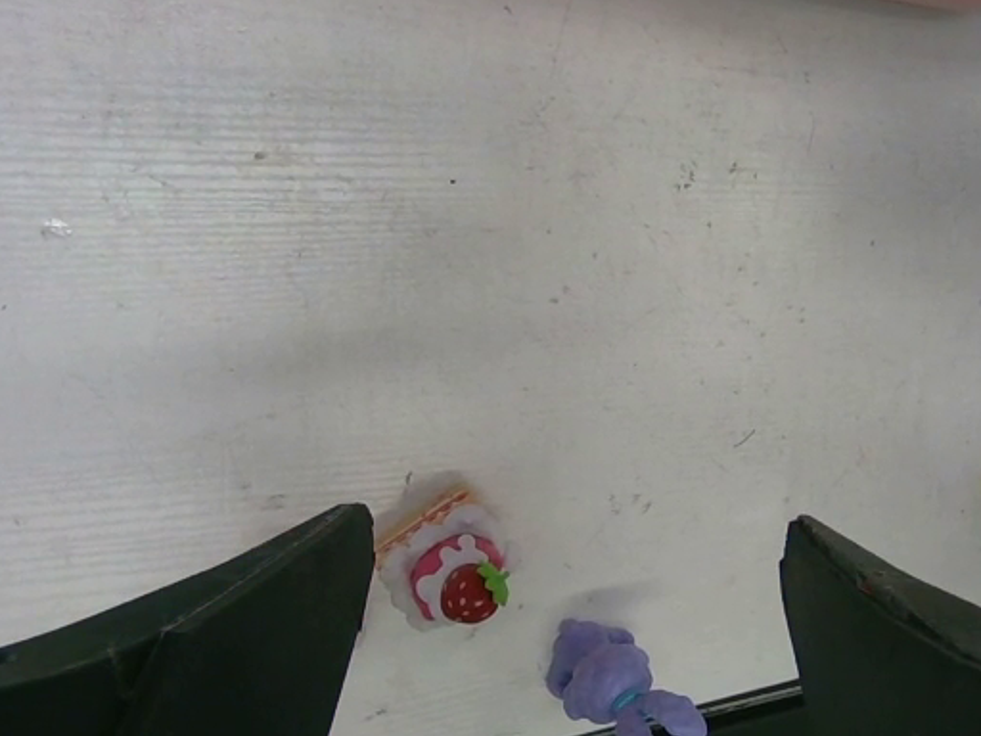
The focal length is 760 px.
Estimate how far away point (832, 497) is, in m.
0.41
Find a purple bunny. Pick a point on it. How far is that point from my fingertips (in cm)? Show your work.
Where the fingertips would meet: at (574, 528), depth ≈ 14.9 cm
Purple bunny: at (600, 681), depth ≈ 31.6 cm
Ahead = object depth − fingertip depth = 31.6 − 14.9 = 16.7 cm
Right of the fingertips ≈ 0.5 cm
Down from the fingertips ≈ 8.3 cm
Total distance = √(ahead² + right² + down²) = √(16.7² + 0.5² + 8.3²) = 18.7 cm
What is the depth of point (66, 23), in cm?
24.3
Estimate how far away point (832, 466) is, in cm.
40.4
